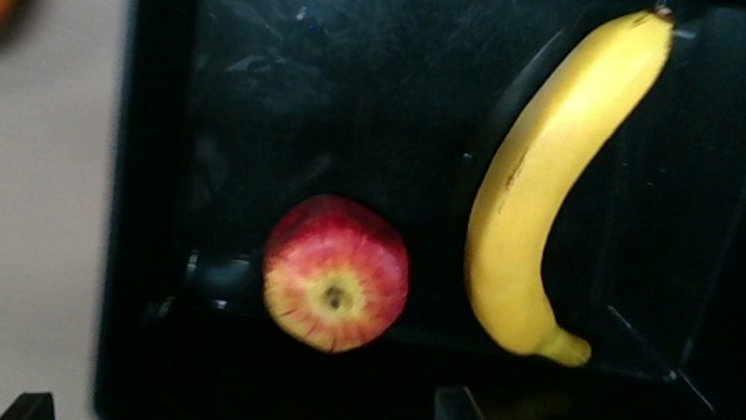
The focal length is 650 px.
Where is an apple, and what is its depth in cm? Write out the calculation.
Location: (332, 274)
Opposite edges: (267, 241), (403, 309)
Span in the image = sqrt((403 - 267)**2 + (309 - 241)**2) = 152 px
Real span ~ 7.1 cm
Distance from the camera = focal length * real span / span in the image = 650 * 7.1 / 152 = 30.4 cm
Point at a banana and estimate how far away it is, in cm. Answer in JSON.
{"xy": [548, 185], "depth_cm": 30.5}
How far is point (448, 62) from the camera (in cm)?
32.6
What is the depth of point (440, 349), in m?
0.37
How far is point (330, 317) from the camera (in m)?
0.30
